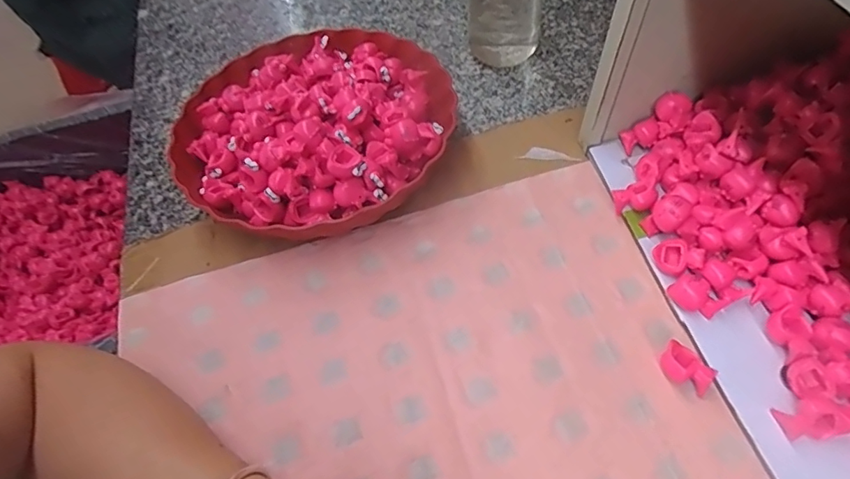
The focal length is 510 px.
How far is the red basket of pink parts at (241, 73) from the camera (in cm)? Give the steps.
Endpoints: (171, 129), (453, 129)
Real span: about 24.7 cm
Span in the image = 453 - 171 = 282 px
Distance = focal length * real span / span in the image = 510 * 24.7 / 282 = 44.7 cm
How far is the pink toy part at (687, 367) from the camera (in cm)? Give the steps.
Endpoints: (661, 353), (710, 385)
Real span: about 3.8 cm
Span in the image = sqrt((710 - 661)^2 + (385 - 353)^2) = 59 px
Distance = focal length * real span / span in the image = 510 * 3.8 / 59 = 32.8 cm
